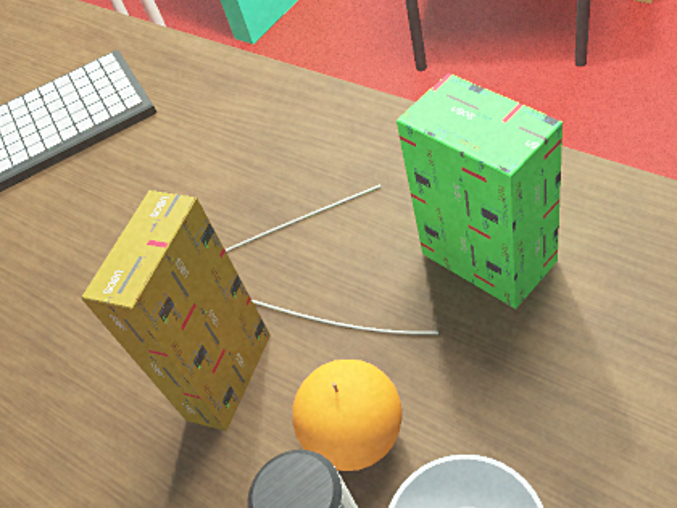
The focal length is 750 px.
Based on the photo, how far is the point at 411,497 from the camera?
503 mm

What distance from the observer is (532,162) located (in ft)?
1.63

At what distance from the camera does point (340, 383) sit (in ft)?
1.68

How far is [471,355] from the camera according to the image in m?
0.59

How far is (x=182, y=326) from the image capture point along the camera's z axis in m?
0.51

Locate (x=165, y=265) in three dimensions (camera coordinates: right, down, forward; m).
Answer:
(-0.109, 0.007, 0.481)

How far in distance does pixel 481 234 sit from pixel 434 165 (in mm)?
65

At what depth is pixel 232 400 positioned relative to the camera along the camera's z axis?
23.31 inches

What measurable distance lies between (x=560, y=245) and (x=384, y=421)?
0.23m

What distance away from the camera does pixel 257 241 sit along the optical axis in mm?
706

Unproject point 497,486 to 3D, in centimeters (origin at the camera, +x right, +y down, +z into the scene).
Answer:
(10.7, 15.7, 50.1)

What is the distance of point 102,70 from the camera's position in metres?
0.89

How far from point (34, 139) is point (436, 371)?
0.53 meters

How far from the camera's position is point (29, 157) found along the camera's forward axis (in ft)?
2.71

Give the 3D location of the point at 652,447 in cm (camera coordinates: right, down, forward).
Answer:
(21.8, 13.5, 51.2)
